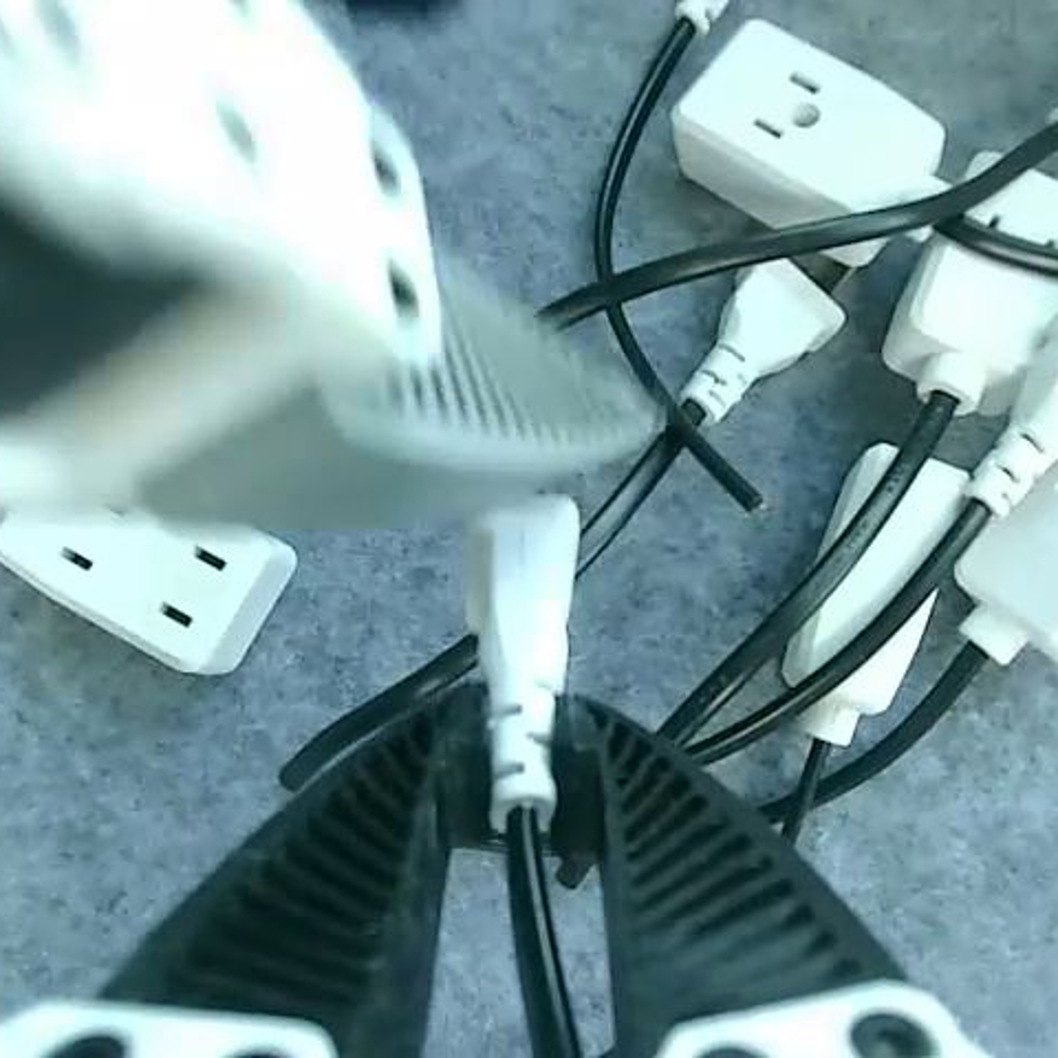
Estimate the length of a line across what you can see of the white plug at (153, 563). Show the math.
Real size ≈ 4.2 cm
Edge pixels: (69, 516), (263, 625)
Size in the image = √((263 − 69)² + (625 − 516)²) = 223 px
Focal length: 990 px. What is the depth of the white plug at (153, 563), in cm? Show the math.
Distance = focal length × real size / size in the image = 990 × 4.2 / 223 = 18.6 cm
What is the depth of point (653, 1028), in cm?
7.9
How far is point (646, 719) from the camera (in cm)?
21.0
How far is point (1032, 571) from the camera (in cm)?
19.7
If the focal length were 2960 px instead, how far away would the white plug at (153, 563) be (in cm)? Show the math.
Distance = focal length × real size / size in the image = 2960 × 4.2 / 223 = 55.7 cm
